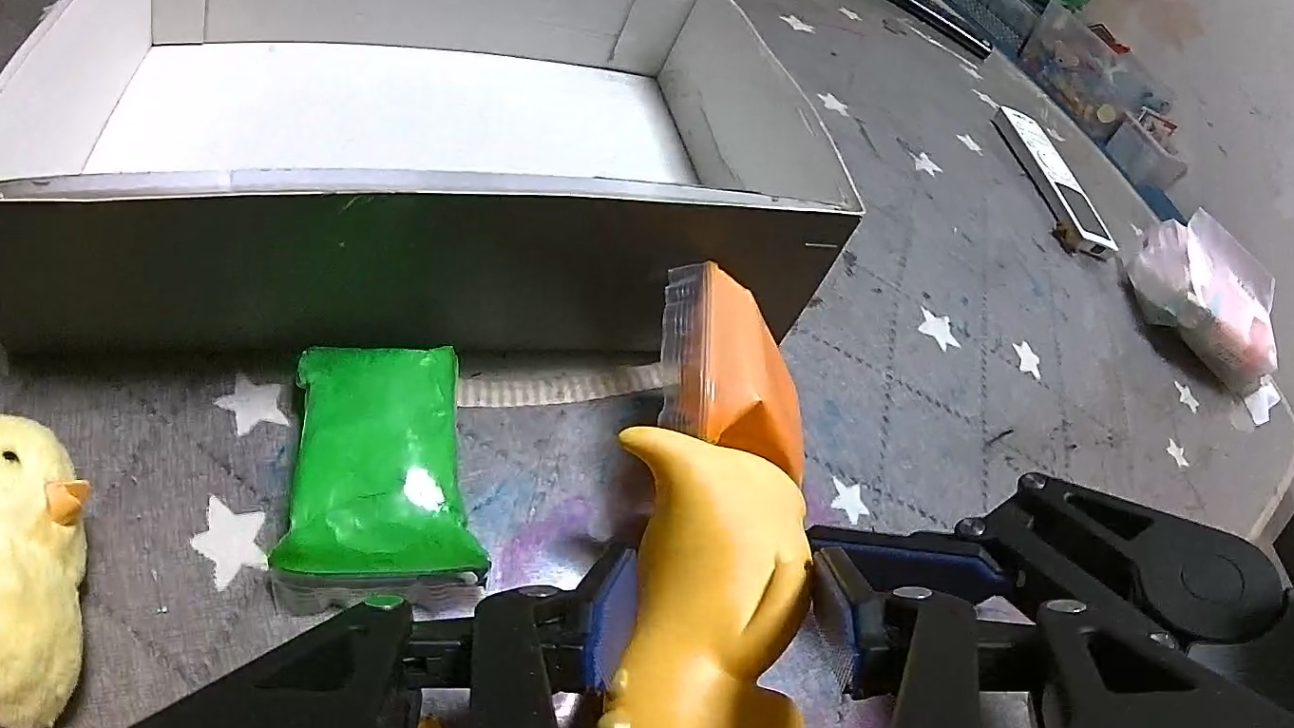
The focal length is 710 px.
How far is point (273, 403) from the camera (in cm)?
17.4
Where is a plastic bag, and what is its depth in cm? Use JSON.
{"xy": [1206, 299], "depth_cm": 38.4}
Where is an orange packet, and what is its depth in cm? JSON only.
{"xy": [735, 355], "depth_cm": 18.8}
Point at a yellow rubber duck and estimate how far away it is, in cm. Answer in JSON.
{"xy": [714, 580], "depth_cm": 14.8}
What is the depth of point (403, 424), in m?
0.17
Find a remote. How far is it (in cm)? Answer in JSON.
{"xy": [1052, 165], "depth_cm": 48.8}
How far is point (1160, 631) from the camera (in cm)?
13.5
